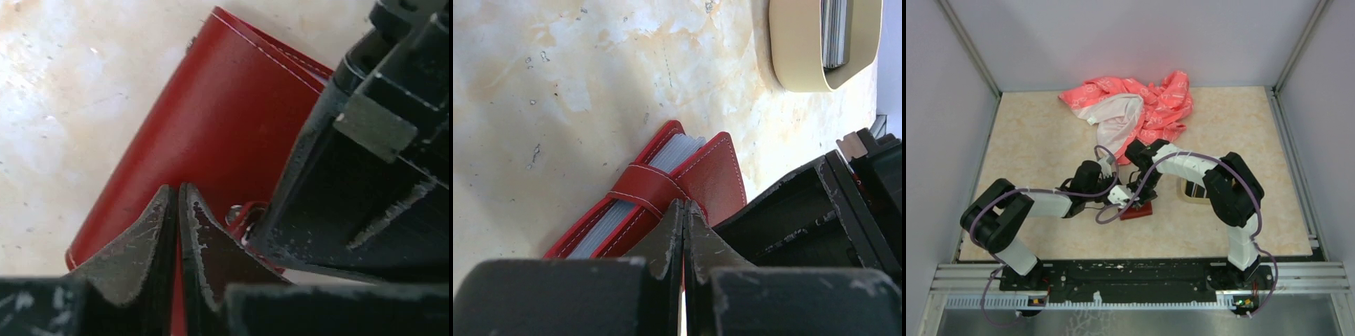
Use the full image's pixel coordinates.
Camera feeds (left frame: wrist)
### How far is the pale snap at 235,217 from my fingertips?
Approximately 2.0 centimeters.

